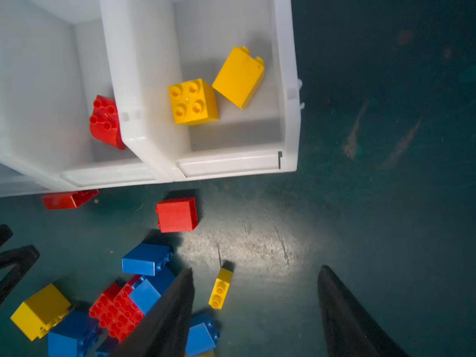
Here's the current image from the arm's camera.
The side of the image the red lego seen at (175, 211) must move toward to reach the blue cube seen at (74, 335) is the left.
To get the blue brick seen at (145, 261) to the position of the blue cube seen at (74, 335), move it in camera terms 3.9 inches left, 3.8 inches down and 1.0 inches forward.
